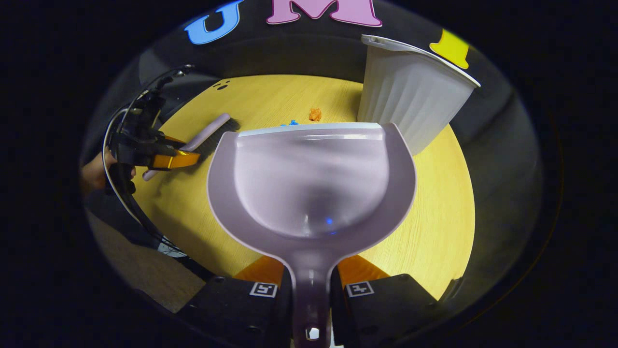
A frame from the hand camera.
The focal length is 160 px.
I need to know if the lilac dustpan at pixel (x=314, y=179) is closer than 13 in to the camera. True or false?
true
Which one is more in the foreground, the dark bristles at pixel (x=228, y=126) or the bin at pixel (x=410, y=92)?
the bin
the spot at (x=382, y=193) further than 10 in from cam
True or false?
false
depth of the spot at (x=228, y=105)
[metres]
0.425 m
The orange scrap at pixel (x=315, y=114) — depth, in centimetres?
34.8 cm
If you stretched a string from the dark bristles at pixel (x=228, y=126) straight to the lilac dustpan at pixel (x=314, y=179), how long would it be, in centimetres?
29.6 cm
